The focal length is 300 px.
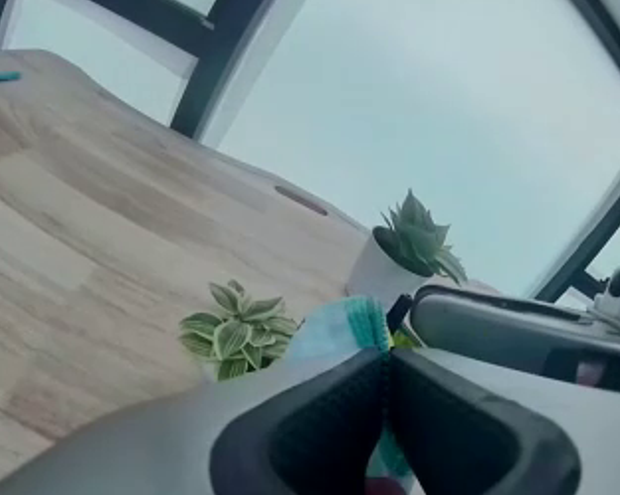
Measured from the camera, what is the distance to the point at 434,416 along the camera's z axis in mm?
79

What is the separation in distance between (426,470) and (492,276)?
1.34 meters

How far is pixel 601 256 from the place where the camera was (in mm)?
1079

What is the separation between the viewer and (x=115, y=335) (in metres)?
0.23

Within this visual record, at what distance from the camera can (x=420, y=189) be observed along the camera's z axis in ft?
3.19

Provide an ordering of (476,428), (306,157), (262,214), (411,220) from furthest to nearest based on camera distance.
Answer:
(306,157)
(262,214)
(411,220)
(476,428)

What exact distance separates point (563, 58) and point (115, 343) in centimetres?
132.1

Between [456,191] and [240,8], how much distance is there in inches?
35.16

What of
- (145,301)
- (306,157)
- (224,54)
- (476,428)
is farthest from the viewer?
(306,157)

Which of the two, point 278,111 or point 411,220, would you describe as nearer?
point 411,220

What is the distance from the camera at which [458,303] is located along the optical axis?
0.407ft

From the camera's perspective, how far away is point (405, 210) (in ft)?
1.31

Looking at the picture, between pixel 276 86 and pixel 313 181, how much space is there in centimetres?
32.4

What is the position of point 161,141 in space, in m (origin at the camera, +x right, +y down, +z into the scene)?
(-0.267, -0.177, 0.498)

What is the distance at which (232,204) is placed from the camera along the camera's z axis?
0.47m

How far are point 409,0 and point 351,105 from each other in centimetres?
36.4

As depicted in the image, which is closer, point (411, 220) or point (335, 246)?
point (411, 220)

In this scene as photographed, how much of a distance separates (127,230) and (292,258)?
0.21 m

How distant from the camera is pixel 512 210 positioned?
100.0cm

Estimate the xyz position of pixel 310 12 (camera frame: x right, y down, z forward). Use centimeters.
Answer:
(-2.9, -65.7, 70.1)

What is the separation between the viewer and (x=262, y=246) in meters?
0.43

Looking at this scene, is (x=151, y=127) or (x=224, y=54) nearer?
(x=151, y=127)

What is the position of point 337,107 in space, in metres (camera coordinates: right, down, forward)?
(0.073, -0.423, 0.843)
